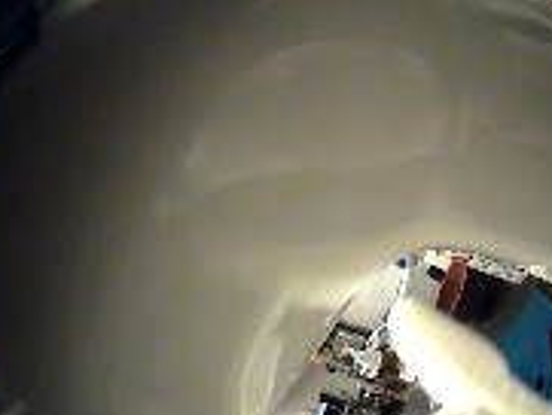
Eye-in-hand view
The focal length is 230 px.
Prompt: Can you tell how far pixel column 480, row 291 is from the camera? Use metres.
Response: 0.339 m

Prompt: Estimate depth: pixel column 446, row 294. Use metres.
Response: 0.445 m

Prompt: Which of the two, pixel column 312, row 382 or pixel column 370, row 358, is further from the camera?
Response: pixel column 312, row 382

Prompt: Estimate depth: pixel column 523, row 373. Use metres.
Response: 0.128 m

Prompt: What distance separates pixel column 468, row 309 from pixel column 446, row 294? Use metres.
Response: 0.106 m

